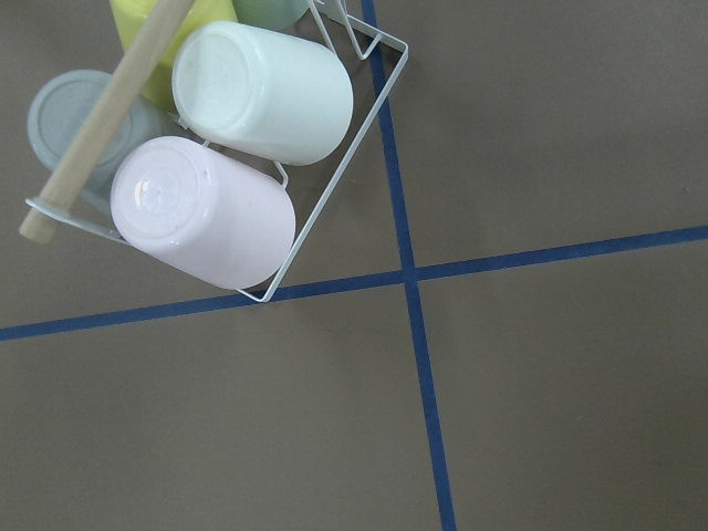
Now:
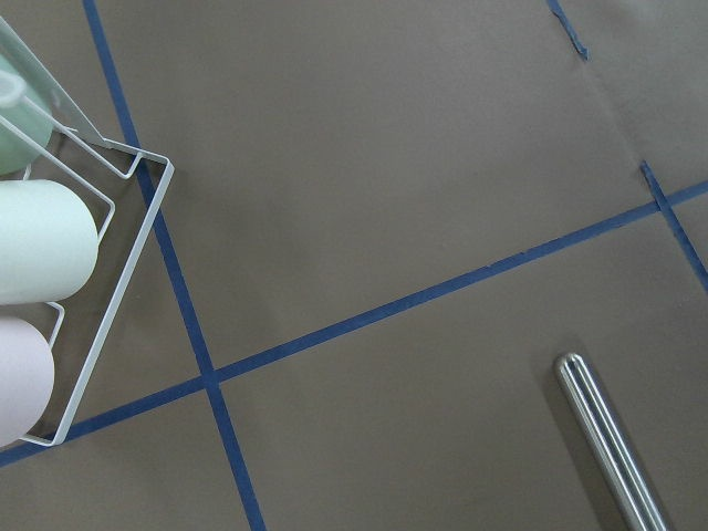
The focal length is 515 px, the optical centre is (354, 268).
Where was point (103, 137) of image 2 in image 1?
[345, 12]
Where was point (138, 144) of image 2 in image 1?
[377, 25]
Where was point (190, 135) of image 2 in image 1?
[431, 23]
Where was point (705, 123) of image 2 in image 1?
out of view
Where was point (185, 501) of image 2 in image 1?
[368, 382]
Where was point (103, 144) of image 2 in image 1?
[342, 20]
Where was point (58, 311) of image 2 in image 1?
[282, 178]
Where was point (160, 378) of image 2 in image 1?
[363, 264]
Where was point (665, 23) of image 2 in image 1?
out of view
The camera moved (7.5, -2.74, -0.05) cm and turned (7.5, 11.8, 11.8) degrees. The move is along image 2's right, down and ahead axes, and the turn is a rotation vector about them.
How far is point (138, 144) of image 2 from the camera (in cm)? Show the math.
Match in image 1: (377, 25)
Lens distortion: small
With the camera's turn undone = (377, 25) rotated by (-7.5, -11.8, -11.8) degrees = (230, 110)
Parallax in x = 230 - 138 = 92 px
Pixels from centre = 230 - 354 = -124 px
Depth = (focal length * move right - pixels from centre * move ahead) / parallax = (515 * 7.5 - (-124) * (-0.05)) / 92 = (3862.5 - 6.2) / 92 = 3856.3 / 92 = 41.9 cm
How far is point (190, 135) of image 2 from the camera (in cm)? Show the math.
Match in image 1: (431, 23)
Lens distortion: small
With the camera's turn undone = (431, 23) rotated by (-7.5, -11.8, -11.8) degrees = (281, 102)
Parallax in x = 281 - 190 = 91 px
Pixels from centre = 281 - 354 = -73 px
Depth = (focal length * move right - pixels from centre * move ahead) / parallax = (515 * 7.5 - (-73) * (-0.05)) / 91 = (3862.5 - 3.65) / 91 = 3858.85 / 91 = 42.4 cm
